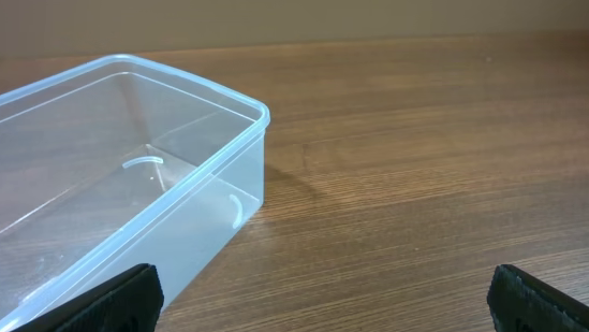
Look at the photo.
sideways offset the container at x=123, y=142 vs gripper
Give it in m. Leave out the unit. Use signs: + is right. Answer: -0.210
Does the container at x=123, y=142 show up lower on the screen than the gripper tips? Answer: No
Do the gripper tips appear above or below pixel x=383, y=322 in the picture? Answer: Above
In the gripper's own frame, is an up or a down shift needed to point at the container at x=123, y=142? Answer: down
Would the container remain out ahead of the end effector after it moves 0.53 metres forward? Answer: No
